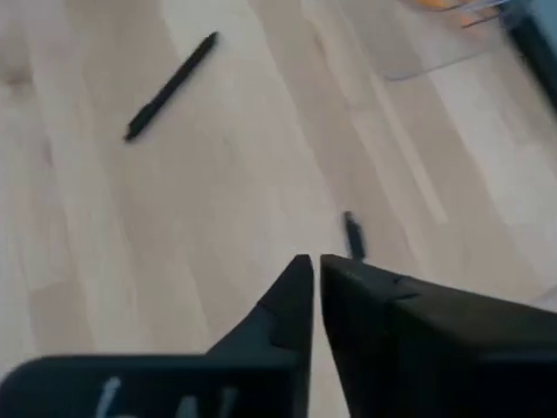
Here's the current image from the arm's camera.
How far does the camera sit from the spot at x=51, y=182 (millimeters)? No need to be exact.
~352 millimetres.
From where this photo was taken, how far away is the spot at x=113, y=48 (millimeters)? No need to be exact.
~388 millimetres.
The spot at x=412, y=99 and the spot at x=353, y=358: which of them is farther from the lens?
The spot at x=412, y=99.
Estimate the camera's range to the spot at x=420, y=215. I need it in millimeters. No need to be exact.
~343 millimetres.
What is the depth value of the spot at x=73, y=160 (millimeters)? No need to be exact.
~357 millimetres.
